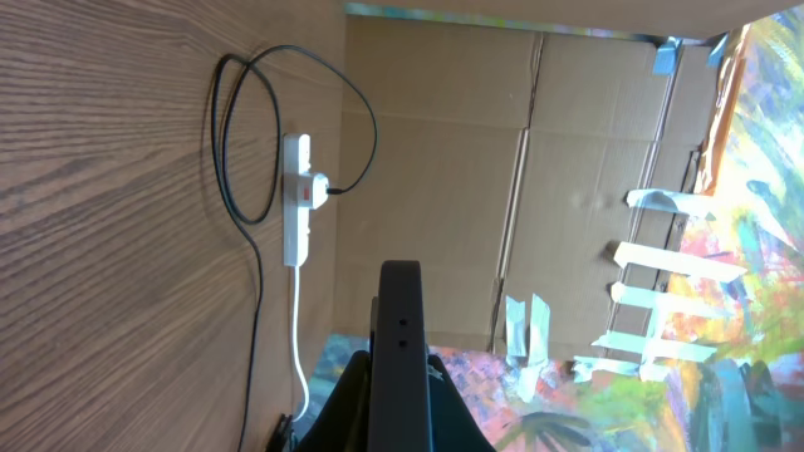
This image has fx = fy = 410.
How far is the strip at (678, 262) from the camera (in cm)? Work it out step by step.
Physical size ~ 32.7 cm
Edges: (615, 253), (745, 272)
Size in the image = sqrt((745 - 615)**2 + (272 - 253)**2) = 131 px
Depth = focal length * physical size / size in the image = 410 * 32.7 / 131 = 102.3 cm
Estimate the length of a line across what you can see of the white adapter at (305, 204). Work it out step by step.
Physical size ~ 20.2 cm
Edges: (305, 134), (305, 259)
Size in the image = 259 - 134 = 125 px
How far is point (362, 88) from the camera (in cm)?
94.3
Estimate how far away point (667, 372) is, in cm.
109.3
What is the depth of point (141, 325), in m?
0.313
